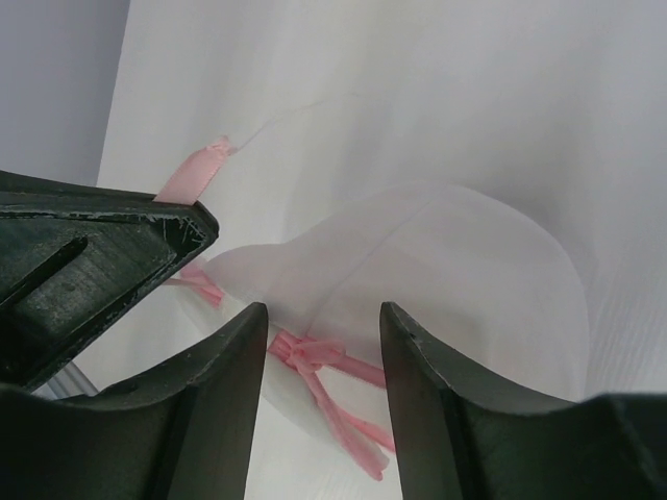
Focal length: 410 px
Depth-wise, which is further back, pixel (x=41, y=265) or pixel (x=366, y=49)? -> Pixel (x=366, y=49).
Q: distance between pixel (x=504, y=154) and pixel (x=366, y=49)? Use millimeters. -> ~145 millimetres.
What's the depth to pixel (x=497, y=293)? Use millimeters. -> ~252 millimetres.
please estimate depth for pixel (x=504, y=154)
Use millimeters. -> ~253 millimetres.
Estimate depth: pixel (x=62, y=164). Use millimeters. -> ~627 millimetres.
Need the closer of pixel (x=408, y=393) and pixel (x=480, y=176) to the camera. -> Pixel (x=408, y=393).
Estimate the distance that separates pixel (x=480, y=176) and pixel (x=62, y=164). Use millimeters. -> ~639 millimetres.
